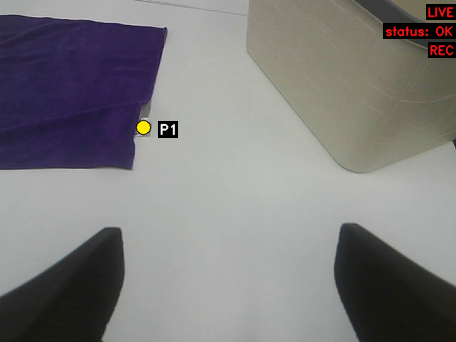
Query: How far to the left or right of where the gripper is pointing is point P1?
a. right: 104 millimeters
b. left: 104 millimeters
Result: b
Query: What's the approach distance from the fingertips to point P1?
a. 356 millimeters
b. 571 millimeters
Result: a
